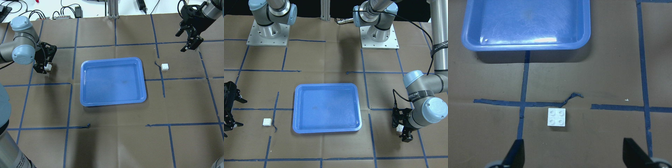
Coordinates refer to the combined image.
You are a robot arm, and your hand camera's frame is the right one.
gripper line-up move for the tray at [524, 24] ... Left: 0.093 m / up: 0.172 m
